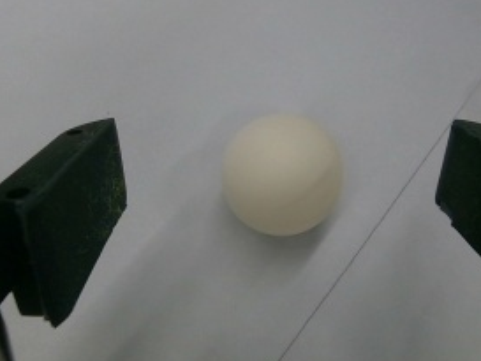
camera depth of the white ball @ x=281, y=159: 110 millimetres.
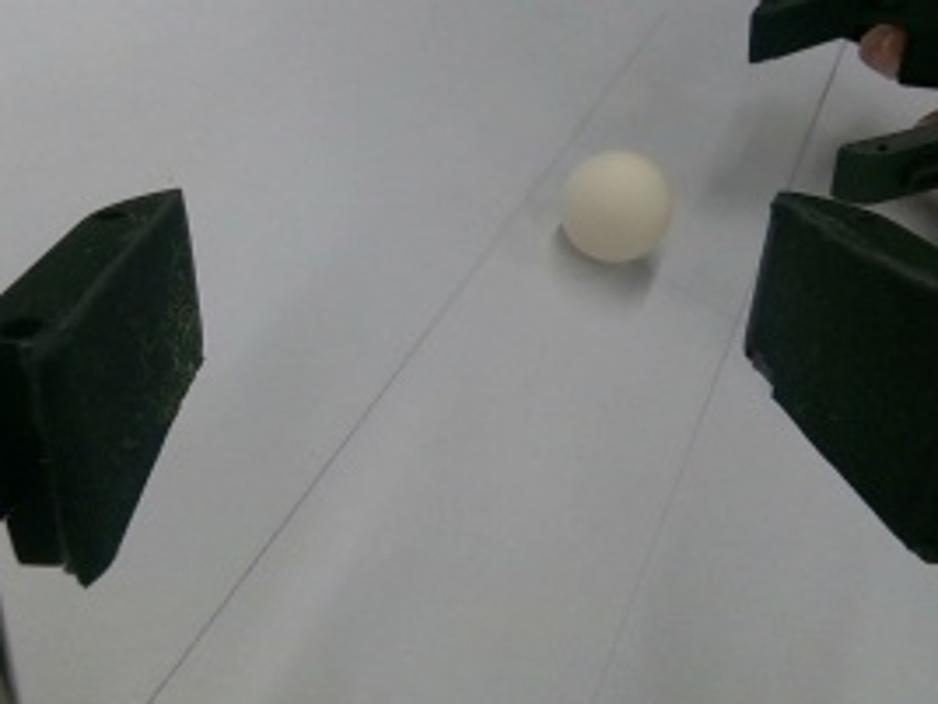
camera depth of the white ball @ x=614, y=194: 260 millimetres.
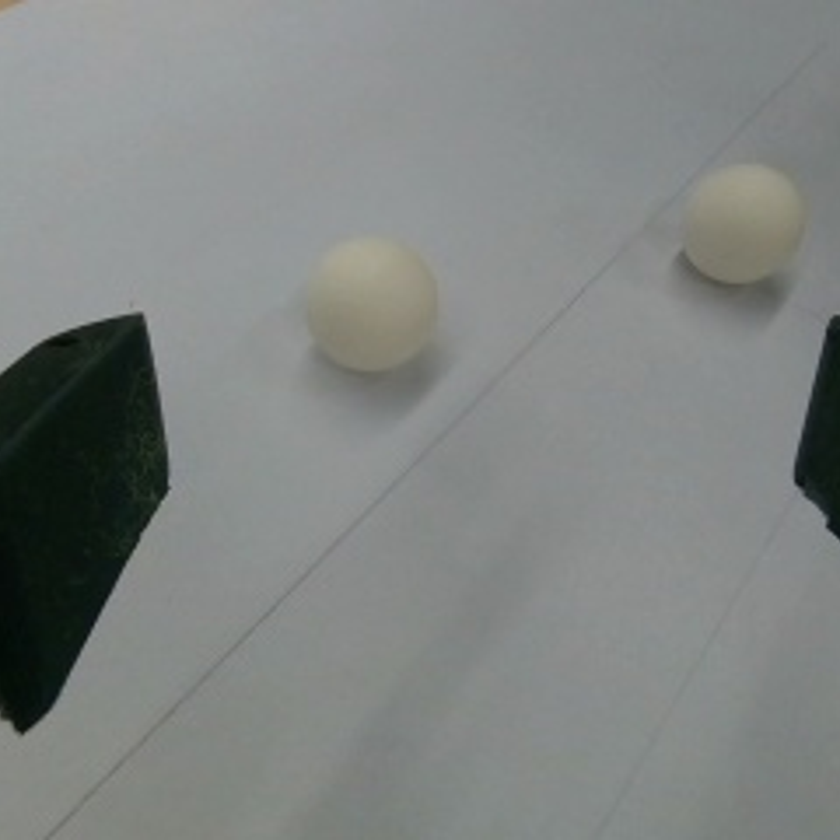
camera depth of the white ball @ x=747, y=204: 244 millimetres.
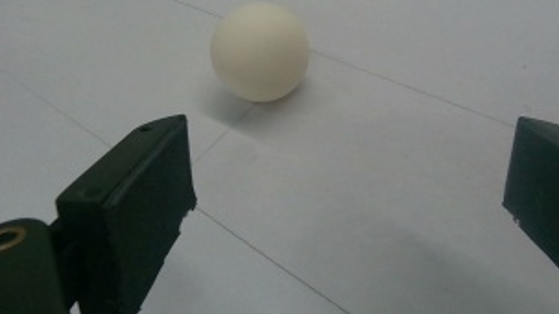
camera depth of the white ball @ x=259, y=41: 148 millimetres.
